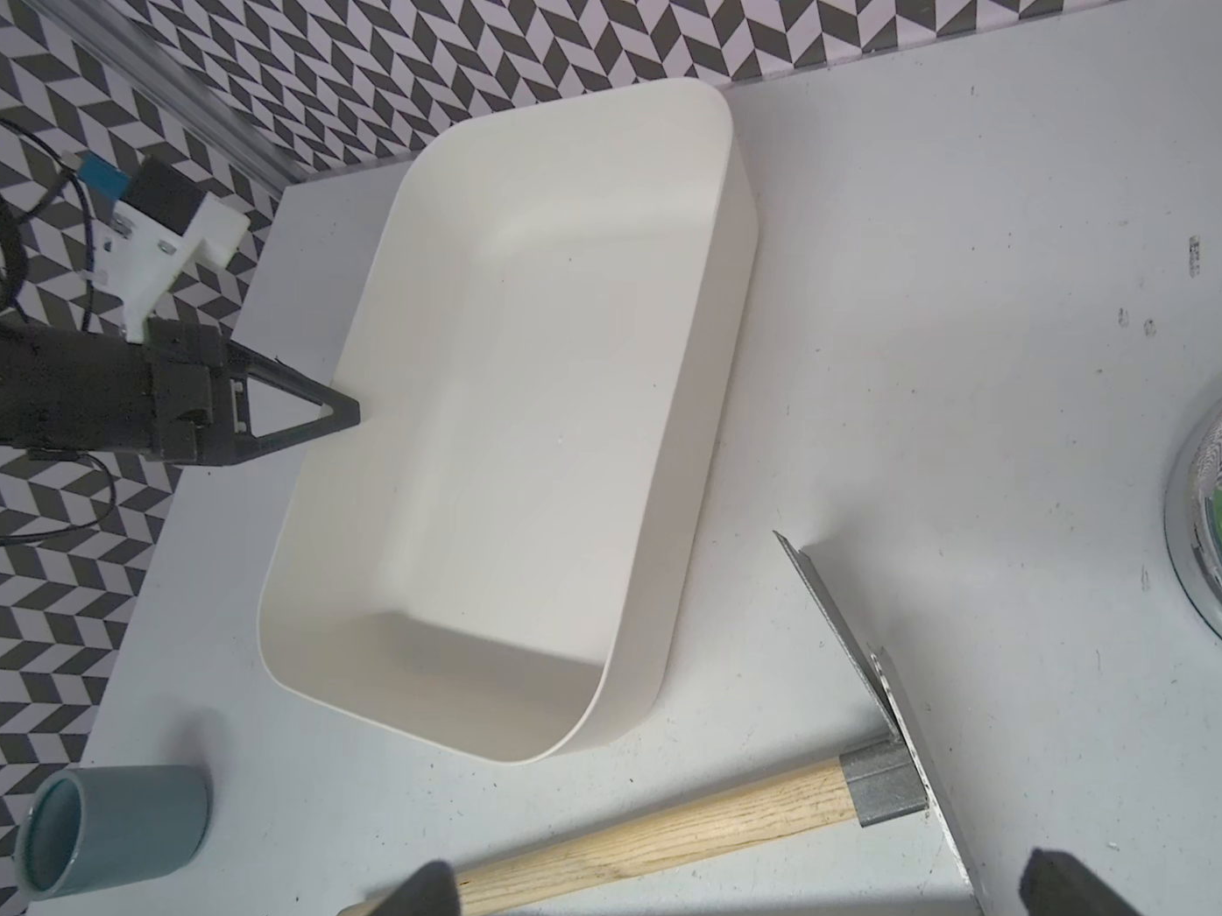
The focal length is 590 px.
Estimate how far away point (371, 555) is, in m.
0.416
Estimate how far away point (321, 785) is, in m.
0.394
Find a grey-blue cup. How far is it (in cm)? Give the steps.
Location: (116, 827)
Edges: (104, 766), (124, 885)
Span in the image = sqrt((124 - 104)^2 + (885 - 766)^2) = 121 px
True span: about 7.7 cm
Depth = focal length * true span / span in the image = 590 * 7.7 / 121 = 37.5 cm
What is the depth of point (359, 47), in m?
0.488
